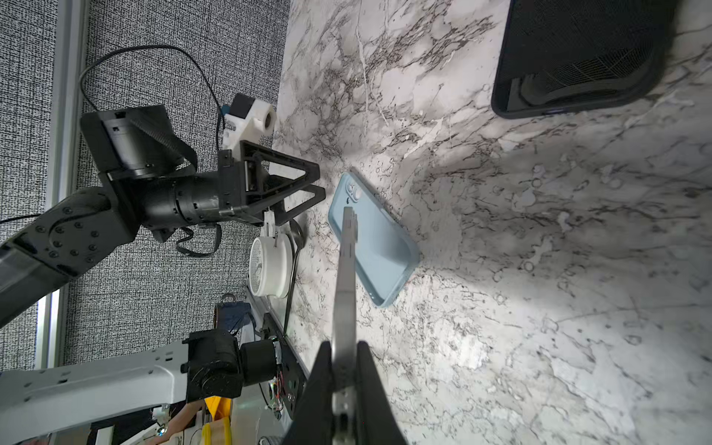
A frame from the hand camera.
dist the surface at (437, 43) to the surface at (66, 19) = 26.6in
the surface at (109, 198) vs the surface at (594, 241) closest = the surface at (594, 241)
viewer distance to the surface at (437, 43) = 8.8in
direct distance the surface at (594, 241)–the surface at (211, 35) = 30.8in
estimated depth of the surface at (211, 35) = 23.8in
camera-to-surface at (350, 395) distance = 2.9in
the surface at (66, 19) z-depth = 18.1in
